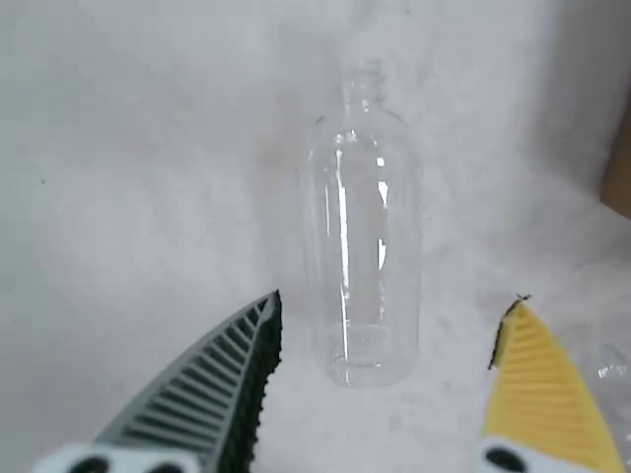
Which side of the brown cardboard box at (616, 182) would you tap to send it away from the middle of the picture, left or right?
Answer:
left
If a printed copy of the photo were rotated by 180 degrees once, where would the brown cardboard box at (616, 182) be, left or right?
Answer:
left
